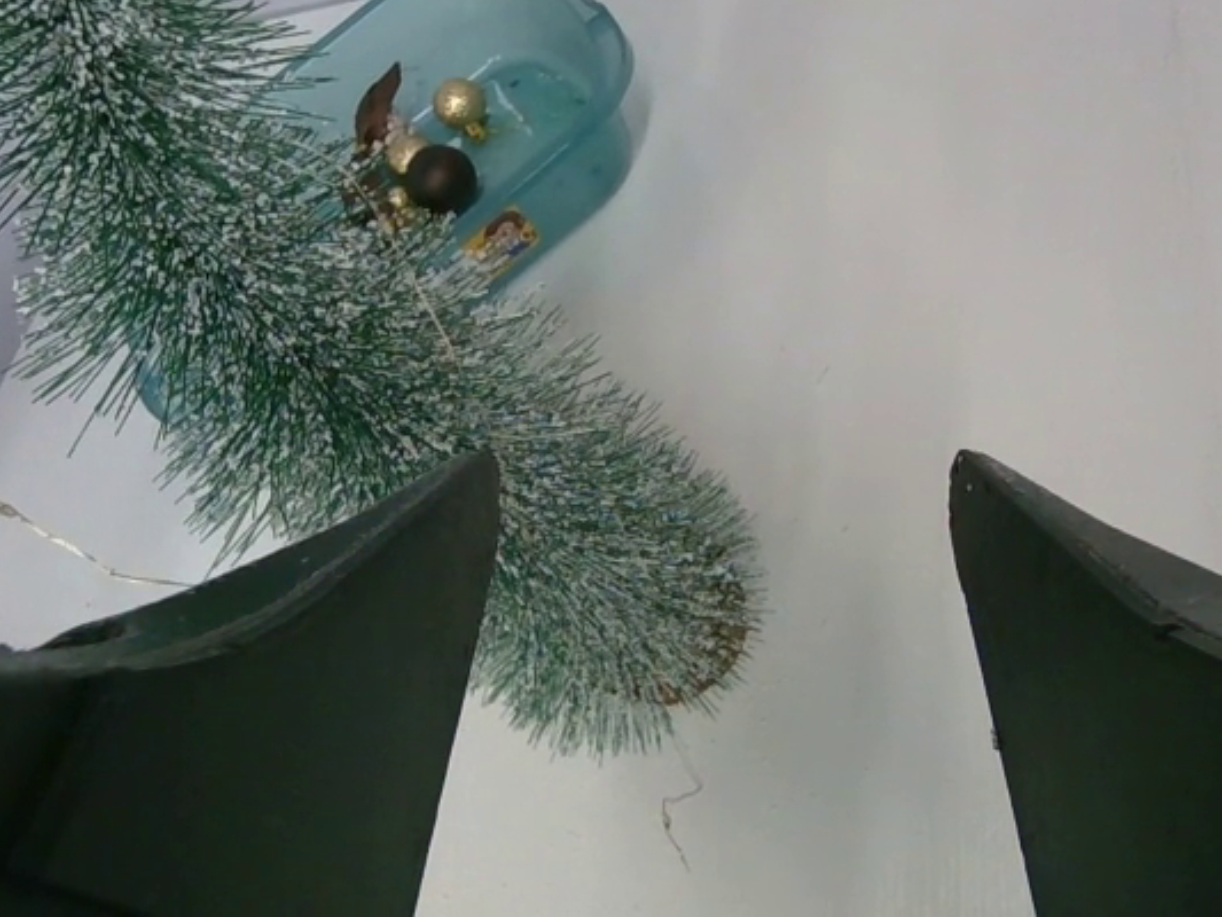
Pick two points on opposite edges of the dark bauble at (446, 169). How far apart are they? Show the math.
Real size ≈ 4.6 cm
Opposite edges: (432, 212), (454, 146)
Size in the image = sqrt((454 - 432)^2 + (212 - 146)^2) = 70 px
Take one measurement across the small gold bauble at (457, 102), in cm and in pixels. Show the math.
Real size ≈ 3.8 cm
Opposite edges: (436, 91), (484, 117)
Size in the image = sqrt((484 - 436)^2 + (117 - 91)^2) = 55 px
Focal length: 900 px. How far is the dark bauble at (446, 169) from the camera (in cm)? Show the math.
Distance = focal length * real size / size in the image = 900 * 4.6 / 70 = 59.1 cm
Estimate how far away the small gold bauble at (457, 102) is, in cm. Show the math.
Distance = focal length * real size / size in the image = 900 * 3.8 / 55 = 62.2 cm
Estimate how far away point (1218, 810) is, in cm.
6.8
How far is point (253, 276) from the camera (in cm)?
20.7
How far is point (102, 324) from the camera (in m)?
0.20
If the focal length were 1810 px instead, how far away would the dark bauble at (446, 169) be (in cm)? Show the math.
Distance = focal length * real size / size in the image = 1810 * 4.6 / 70 = 118.9 cm
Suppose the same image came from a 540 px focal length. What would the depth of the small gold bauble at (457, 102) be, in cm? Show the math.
Distance = focal length * real size / size in the image = 540 * 3.8 / 55 = 37.3 cm
